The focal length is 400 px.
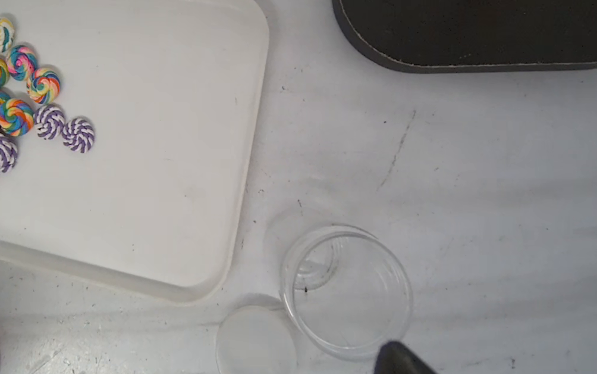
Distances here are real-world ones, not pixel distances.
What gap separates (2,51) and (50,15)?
0.05 meters

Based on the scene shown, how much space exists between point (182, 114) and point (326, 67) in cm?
11.2

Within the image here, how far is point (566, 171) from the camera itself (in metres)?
0.34

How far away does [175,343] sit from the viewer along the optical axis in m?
0.29

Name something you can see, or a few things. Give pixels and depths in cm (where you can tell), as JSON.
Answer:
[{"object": "clear jar", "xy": [347, 292]}, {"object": "white tray", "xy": [146, 124], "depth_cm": 28.7}]

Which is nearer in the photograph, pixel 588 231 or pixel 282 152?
pixel 282 152

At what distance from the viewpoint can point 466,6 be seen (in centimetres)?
30.6

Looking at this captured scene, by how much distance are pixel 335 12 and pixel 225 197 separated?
15.2 cm

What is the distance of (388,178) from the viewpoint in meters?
0.32

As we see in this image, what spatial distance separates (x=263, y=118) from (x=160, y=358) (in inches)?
7.18

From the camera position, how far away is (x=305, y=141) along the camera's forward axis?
309mm

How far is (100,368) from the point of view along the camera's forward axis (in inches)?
11.27

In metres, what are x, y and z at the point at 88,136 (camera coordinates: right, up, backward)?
(-0.160, 0.034, -0.278)

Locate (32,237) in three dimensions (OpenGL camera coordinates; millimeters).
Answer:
(-204, -40, -274)

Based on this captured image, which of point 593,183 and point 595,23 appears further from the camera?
point 593,183

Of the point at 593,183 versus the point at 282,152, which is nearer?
the point at 282,152

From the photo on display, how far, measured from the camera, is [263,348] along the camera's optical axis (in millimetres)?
305

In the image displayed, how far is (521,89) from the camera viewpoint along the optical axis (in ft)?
1.09
